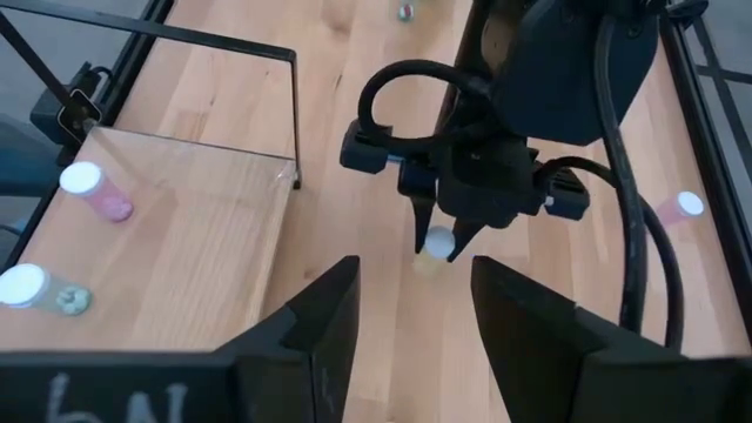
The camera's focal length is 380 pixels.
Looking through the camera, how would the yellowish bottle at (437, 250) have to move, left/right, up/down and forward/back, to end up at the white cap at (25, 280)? Left 27.7 centimetres / down 1.1 centimetres / back 7.5 centimetres.
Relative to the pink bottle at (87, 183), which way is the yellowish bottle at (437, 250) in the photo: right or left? Right.
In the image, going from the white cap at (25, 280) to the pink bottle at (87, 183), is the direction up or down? Up.
